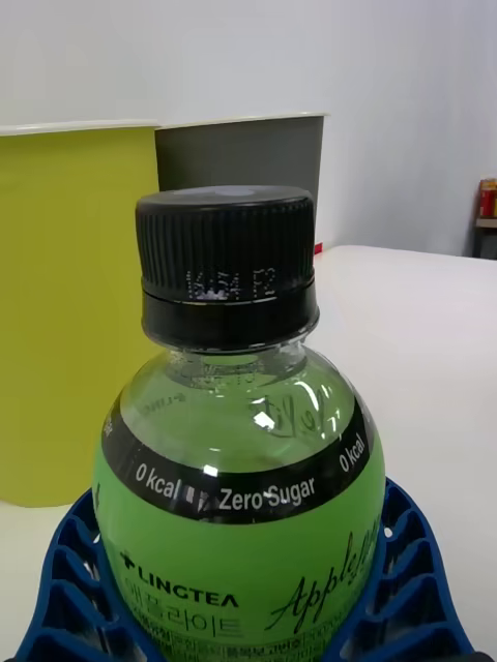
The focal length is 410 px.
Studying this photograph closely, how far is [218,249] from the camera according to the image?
0.233 feet

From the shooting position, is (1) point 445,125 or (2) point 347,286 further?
(1) point 445,125

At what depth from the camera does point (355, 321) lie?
1.643ft

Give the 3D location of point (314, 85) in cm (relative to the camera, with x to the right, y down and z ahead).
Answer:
(10.3, -38.2, 62.1)

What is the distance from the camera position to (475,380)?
1.171 ft

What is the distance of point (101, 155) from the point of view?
0.656 ft

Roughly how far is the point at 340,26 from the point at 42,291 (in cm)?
66.9

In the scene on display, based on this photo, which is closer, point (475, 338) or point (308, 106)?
point (475, 338)

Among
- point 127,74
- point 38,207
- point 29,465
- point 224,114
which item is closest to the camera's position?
point 38,207

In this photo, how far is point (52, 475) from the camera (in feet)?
0.862

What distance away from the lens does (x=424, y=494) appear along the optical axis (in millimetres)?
254

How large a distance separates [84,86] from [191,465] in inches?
16.72

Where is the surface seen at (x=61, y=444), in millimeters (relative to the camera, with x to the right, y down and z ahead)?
(-116, 69, 253)

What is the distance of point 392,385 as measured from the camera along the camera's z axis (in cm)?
36.9

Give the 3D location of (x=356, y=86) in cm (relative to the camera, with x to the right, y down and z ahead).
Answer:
(19.0, -42.8, 69.9)

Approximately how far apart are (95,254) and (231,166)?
0.148 metres

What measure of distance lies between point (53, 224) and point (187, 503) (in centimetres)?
16.7

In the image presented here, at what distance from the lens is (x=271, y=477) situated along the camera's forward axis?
0.077m

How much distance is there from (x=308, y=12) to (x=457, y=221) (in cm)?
87.0

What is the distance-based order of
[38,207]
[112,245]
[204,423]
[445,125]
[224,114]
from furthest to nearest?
[445,125]
[224,114]
[112,245]
[38,207]
[204,423]

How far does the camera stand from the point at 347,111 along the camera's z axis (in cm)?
70.0

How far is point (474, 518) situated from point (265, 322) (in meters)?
0.230

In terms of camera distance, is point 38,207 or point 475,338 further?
point 475,338
